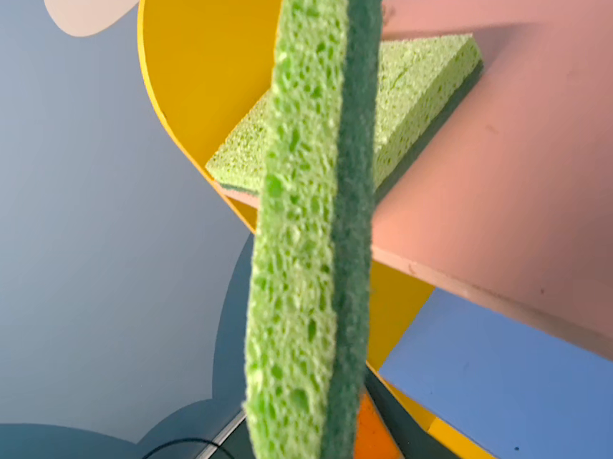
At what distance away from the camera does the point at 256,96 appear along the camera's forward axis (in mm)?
353

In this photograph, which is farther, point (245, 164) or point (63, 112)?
point (63, 112)

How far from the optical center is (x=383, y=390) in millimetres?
651

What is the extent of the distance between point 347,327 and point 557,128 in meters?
0.161

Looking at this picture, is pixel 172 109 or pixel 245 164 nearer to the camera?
pixel 245 164

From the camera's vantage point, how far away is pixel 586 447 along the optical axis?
0.361 meters

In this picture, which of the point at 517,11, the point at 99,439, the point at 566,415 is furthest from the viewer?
the point at 99,439

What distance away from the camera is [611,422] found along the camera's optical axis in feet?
1.185

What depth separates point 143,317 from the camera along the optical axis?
2.318 feet

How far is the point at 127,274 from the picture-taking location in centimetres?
67.4

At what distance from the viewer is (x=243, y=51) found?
34.0cm

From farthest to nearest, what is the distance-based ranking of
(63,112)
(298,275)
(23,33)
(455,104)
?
(63,112) > (23,33) > (455,104) > (298,275)

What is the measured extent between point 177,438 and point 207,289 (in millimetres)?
255

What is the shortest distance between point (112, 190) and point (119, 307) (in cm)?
16.2

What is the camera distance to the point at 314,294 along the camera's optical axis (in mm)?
82

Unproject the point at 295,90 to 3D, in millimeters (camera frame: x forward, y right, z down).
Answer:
(91, -2, -25)

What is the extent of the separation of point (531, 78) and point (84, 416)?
28.70 inches

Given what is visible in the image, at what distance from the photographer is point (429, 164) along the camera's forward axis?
229 mm

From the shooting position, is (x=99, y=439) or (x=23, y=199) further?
(x=99, y=439)

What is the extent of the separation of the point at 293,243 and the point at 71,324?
26.37 inches

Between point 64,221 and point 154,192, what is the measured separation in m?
0.117

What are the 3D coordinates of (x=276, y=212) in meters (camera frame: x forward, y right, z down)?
(0.087, -0.005, -0.003)

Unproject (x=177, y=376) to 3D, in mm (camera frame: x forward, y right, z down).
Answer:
(766, -205, 215)
